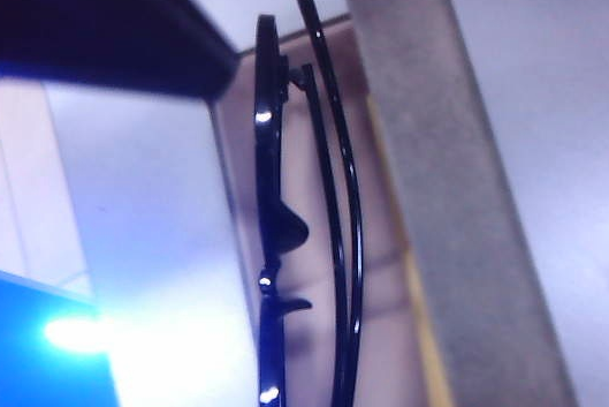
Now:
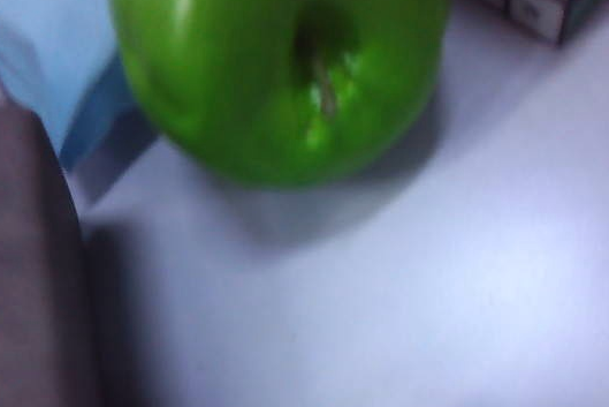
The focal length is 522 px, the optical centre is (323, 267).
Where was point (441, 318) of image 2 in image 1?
out of view
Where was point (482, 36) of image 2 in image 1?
out of view
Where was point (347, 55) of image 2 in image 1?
out of view
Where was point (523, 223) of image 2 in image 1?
out of view
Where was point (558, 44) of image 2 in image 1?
out of view
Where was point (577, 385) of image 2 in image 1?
out of view
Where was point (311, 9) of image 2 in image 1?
out of view
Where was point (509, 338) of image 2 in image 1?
out of view
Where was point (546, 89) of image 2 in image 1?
out of view
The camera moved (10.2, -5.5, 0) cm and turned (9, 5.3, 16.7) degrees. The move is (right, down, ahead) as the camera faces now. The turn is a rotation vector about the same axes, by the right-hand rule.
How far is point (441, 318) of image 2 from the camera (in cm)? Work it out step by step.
Match in image 1: out of view, so can't triangulate
Depth by eye ≈ 14.3 cm
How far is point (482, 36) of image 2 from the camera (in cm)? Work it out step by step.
Match in image 1: out of view, so can't triangulate
Depth by eye ≈ 15.8 cm
